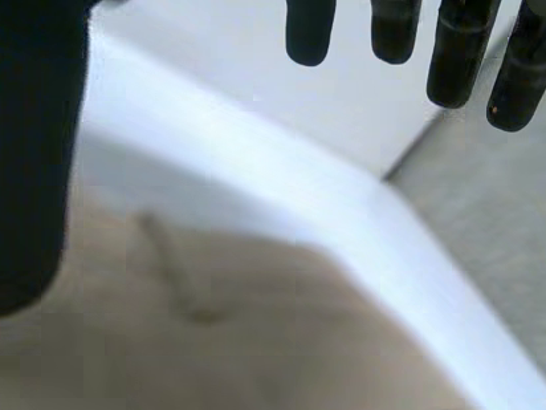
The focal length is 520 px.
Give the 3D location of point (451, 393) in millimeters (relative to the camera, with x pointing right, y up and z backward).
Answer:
(144, -152, -406)

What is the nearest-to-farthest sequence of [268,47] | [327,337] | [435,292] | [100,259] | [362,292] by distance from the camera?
[100,259], [327,337], [362,292], [435,292], [268,47]

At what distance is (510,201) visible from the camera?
2.251 feet

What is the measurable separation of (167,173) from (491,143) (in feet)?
1.708

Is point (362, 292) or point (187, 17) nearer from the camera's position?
point (362, 292)

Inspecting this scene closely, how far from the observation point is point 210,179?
0.447 metres

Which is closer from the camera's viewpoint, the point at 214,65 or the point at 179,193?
the point at 179,193

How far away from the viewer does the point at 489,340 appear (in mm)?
559

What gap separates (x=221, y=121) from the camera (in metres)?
0.601

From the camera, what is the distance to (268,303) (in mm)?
354

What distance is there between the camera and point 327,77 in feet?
2.380

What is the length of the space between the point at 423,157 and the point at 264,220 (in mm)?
474

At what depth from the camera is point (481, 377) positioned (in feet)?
1.530

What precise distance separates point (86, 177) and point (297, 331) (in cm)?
17.2

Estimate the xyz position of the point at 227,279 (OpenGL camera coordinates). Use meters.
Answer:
(-0.030, -0.050, -0.348)

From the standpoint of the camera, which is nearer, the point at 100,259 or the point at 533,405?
the point at 100,259

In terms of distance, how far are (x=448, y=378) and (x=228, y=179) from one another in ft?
0.840

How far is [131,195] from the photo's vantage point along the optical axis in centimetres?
35.2

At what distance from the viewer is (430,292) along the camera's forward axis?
0.563m

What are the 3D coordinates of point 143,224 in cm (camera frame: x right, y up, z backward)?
(-8.3, -1.3, -33.9)

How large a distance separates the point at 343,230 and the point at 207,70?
0.278 meters

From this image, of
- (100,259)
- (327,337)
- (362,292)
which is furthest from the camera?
(362,292)

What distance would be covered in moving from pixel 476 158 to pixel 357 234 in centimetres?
29.5
